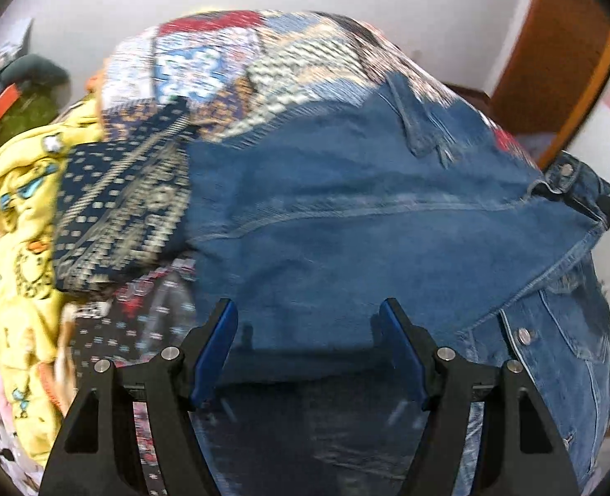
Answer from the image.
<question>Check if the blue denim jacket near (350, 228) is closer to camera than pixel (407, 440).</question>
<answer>No.</answer>
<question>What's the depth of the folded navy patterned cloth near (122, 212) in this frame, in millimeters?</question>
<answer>About 200mm from the camera.</answer>
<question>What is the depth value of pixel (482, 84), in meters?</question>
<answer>Approximately 1.364m.</answer>
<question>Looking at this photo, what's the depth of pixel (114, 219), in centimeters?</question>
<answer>About 19.8cm.</answer>
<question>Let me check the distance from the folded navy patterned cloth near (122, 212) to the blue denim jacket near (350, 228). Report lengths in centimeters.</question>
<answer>My estimate is 21.2cm.</answer>
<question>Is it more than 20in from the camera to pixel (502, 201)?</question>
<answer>No.</answer>
